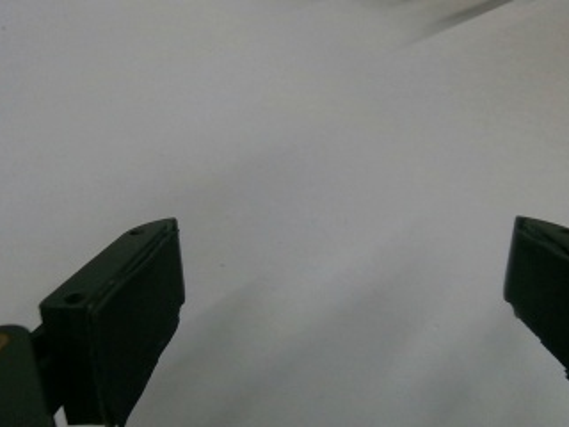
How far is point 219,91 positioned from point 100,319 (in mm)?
145

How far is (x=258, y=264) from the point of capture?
0.437ft

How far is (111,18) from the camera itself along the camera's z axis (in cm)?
22.1

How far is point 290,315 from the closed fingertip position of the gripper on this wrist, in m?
0.030

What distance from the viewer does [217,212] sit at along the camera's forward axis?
146 millimetres

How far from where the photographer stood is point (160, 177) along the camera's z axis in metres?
0.155

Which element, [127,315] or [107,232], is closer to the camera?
[127,315]

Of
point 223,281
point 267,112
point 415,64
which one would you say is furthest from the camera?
point 415,64

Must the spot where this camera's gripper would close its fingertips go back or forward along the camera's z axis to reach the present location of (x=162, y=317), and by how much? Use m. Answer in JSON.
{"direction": "back", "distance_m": 0.030}

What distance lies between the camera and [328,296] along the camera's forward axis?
0.416 feet

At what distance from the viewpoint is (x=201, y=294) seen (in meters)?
0.127

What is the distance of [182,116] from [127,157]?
0.032 metres

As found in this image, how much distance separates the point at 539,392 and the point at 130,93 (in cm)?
19.8

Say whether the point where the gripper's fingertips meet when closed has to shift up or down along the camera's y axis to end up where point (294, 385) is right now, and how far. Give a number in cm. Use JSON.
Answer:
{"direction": "down", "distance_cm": 4.2}

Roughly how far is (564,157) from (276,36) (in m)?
0.157

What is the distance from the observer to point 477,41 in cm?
21.8

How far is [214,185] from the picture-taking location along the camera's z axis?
15.3 cm

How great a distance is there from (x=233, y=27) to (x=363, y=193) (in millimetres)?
133

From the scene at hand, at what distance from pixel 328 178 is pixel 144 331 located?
99 millimetres

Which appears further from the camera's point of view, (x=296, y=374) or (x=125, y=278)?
(x=296, y=374)

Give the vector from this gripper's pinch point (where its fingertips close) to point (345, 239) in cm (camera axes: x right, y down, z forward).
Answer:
(0.7, 0.2, 2.7)

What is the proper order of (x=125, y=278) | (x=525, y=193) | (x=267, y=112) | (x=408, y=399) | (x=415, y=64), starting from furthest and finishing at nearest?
(x=415, y=64)
(x=267, y=112)
(x=525, y=193)
(x=408, y=399)
(x=125, y=278)

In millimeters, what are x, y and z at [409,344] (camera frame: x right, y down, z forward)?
(39, 41, 118)

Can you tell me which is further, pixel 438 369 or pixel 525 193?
pixel 525 193

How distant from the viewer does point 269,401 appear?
0.356 ft

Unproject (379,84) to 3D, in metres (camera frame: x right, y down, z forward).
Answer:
(0.048, -0.065, 0.192)

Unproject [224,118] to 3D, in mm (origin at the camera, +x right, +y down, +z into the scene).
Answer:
(-27, -43, 175)
